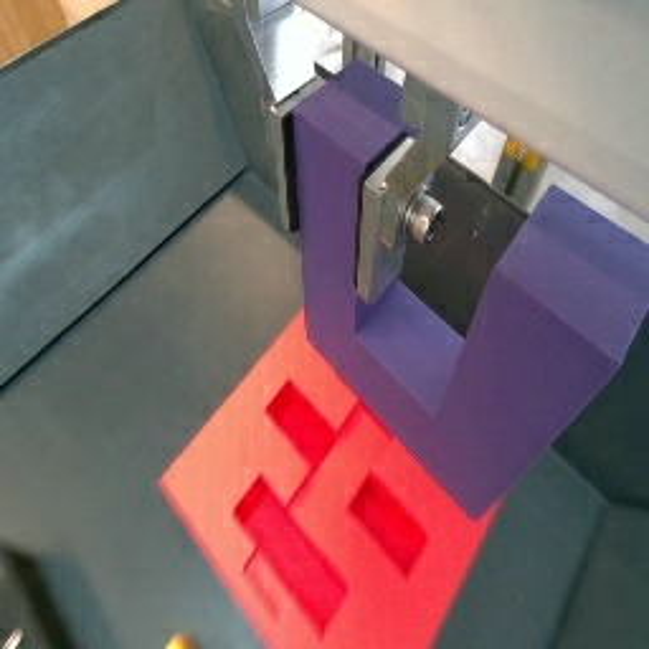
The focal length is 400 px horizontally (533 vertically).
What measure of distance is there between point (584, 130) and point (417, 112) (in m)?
0.05

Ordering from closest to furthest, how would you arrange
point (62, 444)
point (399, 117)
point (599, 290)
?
point (599, 290) < point (399, 117) < point (62, 444)

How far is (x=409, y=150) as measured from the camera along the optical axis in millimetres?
111

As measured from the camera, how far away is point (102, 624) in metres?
0.35

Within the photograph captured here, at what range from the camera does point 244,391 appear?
382mm

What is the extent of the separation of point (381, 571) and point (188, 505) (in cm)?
16.6

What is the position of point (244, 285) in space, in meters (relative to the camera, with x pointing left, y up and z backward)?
(0.091, 0.037, -0.499)

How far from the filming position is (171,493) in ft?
1.12

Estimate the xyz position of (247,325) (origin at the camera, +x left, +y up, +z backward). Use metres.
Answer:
(0.084, -0.002, -0.474)

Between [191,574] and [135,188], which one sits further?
[135,188]

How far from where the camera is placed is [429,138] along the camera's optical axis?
104mm

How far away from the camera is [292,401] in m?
0.42

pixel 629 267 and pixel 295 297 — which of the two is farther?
pixel 295 297

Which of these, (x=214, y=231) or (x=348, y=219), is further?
(x=214, y=231)

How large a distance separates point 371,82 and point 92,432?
416 millimetres

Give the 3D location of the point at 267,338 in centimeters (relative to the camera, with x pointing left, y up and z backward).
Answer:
(5.9, -1.3, -46.7)

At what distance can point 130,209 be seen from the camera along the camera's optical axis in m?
0.50

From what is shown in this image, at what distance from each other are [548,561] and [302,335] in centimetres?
28.4

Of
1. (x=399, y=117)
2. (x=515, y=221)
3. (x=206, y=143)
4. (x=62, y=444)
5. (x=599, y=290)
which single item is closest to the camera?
(x=599, y=290)

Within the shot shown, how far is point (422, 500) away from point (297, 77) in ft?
0.95

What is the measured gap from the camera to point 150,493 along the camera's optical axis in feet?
1.29

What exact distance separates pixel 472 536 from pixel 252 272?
13.09 inches

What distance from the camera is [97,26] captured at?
0.48 metres
